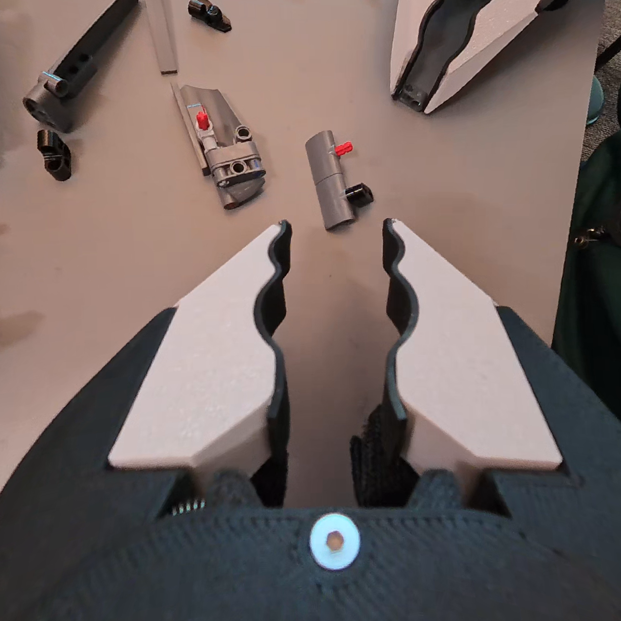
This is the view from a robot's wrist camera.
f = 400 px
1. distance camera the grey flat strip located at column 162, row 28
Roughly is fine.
8 inches or so.
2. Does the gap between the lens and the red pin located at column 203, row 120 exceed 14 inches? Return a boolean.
false
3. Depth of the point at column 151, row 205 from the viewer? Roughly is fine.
Depth: 7 inches.
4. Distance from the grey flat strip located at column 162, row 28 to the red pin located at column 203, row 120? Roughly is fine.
Roughly 3 inches in a straight line.
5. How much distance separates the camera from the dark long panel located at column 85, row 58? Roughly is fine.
About 7 inches.
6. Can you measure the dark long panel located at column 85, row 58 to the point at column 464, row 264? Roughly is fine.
Around 8 inches, point to point.
